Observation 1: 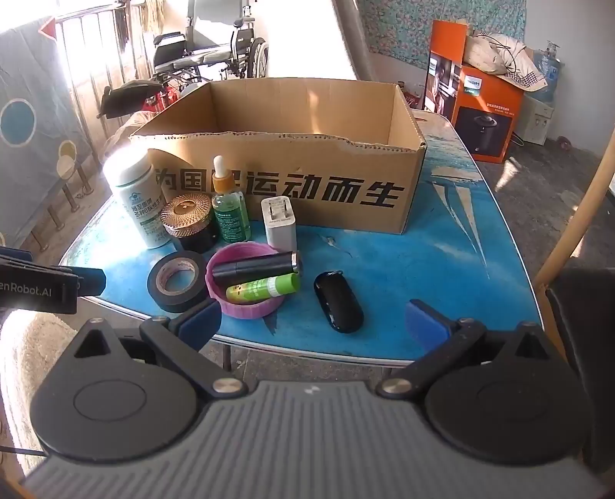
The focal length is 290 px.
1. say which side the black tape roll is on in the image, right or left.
left
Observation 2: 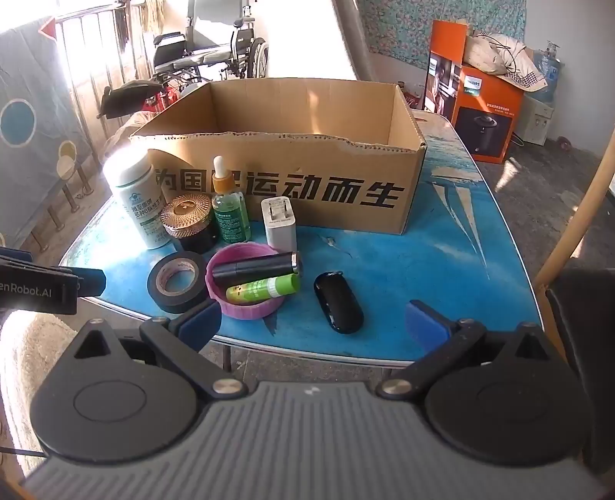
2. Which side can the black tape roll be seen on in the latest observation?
left
